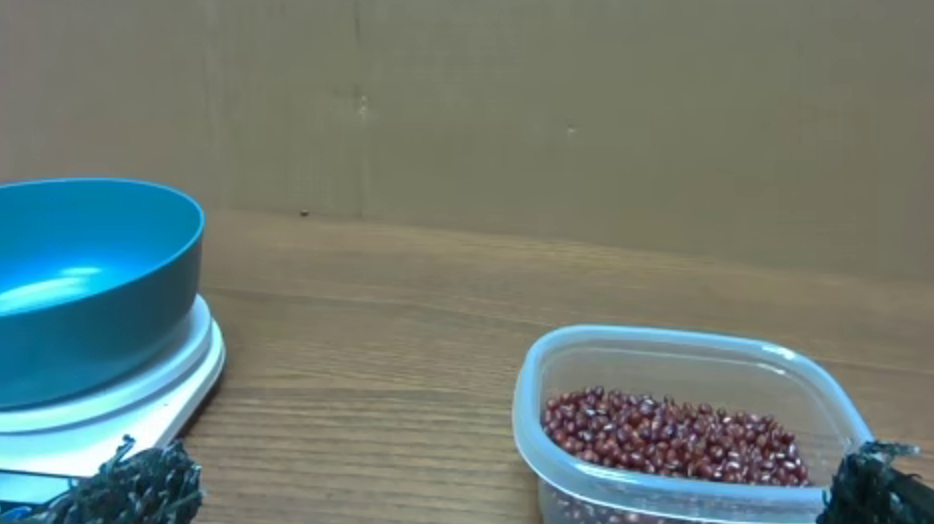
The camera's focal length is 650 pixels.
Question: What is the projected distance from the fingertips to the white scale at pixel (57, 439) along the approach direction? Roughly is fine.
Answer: About 0.17 m along the axis.

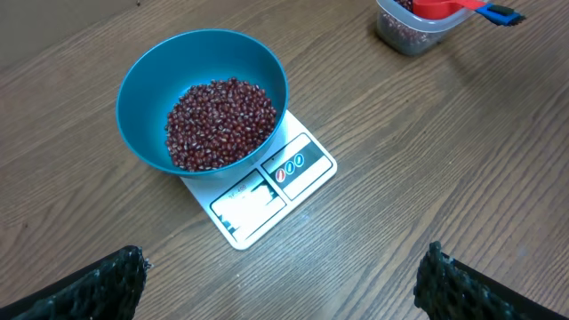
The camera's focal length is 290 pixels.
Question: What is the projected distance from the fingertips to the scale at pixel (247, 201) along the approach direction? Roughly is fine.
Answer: About 0.20 m along the axis.

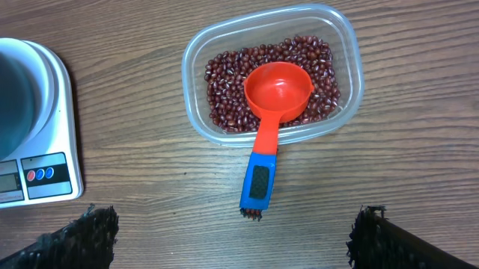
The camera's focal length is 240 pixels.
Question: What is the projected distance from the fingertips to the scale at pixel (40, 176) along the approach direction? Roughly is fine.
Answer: About 0.19 m along the axis.

